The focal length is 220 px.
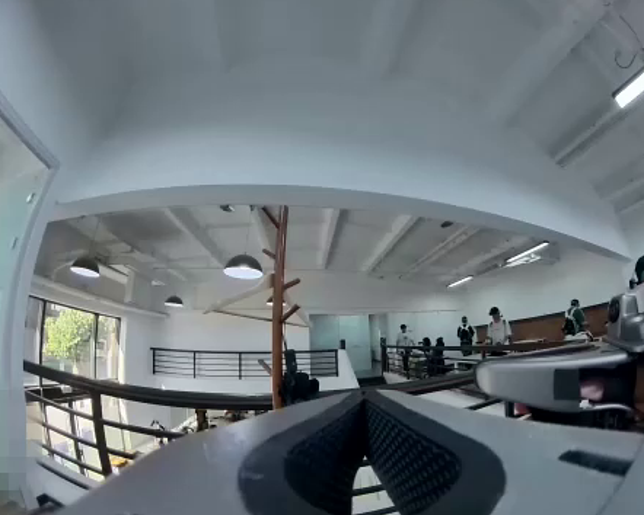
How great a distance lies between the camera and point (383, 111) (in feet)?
5.611

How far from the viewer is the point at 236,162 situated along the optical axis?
4.619 feet

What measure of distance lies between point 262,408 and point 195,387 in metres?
6.505

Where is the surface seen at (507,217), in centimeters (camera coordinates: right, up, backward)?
(157.1, 39.6, -149.6)

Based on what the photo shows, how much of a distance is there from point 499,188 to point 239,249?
506.3 cm

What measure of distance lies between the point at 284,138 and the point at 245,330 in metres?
5.966

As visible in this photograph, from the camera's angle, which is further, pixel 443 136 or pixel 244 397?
pixel 443 136

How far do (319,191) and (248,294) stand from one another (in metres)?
0.953

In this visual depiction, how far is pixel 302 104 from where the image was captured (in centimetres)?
166.9

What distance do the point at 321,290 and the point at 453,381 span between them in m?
5.133

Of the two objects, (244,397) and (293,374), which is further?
(244,397)

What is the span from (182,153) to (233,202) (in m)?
0.540

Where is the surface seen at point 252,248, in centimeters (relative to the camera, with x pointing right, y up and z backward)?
(-162.0, 23.6, -516.9)

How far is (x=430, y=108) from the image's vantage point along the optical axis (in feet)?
5.935

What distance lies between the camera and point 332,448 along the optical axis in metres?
0.069

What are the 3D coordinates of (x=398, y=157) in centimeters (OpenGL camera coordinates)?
(55.0, 76.5, -153.6)

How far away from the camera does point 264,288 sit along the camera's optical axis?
0.708 meters

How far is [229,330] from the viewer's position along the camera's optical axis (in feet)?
20.436

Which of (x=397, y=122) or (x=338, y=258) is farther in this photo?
(x=338, y=258)

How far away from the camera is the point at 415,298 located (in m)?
6.107

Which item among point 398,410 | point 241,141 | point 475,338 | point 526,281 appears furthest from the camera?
point 475,338

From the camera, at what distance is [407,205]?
1.511 m

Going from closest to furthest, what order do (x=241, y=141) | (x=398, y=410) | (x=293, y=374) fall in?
(x=398, y=410) → (x=293, y=374) → (x=241, y=141)
